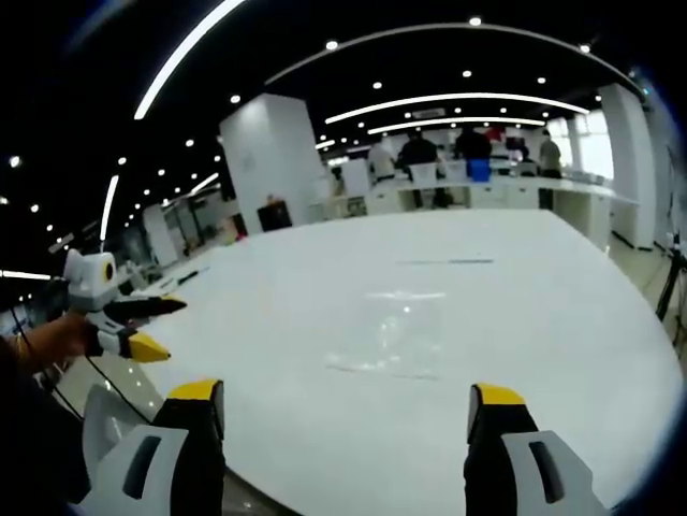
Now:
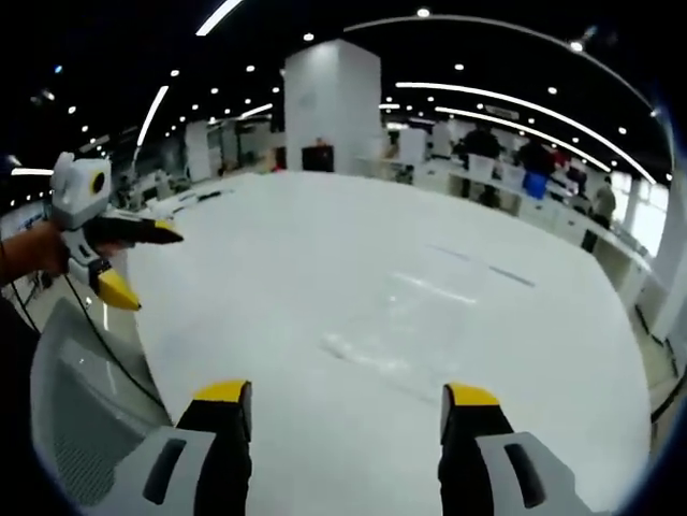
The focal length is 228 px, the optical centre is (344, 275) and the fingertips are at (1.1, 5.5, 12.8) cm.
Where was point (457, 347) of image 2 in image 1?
[440, 333]
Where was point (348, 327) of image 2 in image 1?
[344, 347]
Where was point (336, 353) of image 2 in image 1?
[339, 368]
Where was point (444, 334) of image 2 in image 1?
[426, 327]
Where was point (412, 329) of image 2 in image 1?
[398, 332]
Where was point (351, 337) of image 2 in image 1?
[348, 352]
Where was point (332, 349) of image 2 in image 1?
[335, 366]
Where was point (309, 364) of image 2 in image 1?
[321, 383]
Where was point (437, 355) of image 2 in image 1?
[425, 345]
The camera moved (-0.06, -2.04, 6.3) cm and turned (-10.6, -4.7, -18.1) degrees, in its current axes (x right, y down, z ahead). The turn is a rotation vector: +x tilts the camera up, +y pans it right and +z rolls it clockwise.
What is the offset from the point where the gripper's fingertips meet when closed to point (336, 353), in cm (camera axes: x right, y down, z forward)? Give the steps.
In image 1: (339, 368)
Lens distortion: too large to triangulate
Depth ≈ 26.8 cm
Right of the camera ≈ -1.0 cm
Down from the camera ≈ 9.5 cm
From the fingertips = (right, down, depth) − fingertips = (-1.0, 9.5, 26.8) − (1.1, 5.5, 12.8) = (-2.1, 4.0, 14.0) cm
If I closed now, would that point be between the fingertips? no
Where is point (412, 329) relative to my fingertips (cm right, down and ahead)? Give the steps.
In image 1: (398, 332)
Lens distortion: small
Corrected for the turn = (398, 332) rotated by (10.6, 4.7, 18.1) degrees = (402, 307)
Parallax in y = 307 − 329 = -22 px
Pixels from centre = 307 − 275 = 32 px
Depth = (focal length × move down − pixels from centre × move ahead) ÷ parallax = (228 × (-2.04) − 32 × 6.3) ÷ (-22) = (-465.12 − 201.6) ÷ (-22) = -666.72 ÷ (-22) = 30.3 cm
Right of the camera ≈ 9.5 cm
Down from the camera ≈ 7.5 cm
From the fingertips = (right, down, depth) − fingertips = (9.5, 7.5, 30.3) − (1.1, 5.5, 12.8) = (8.4, 2.0, 17.5) cm
If I closed now, would that point be between the fingertips? no
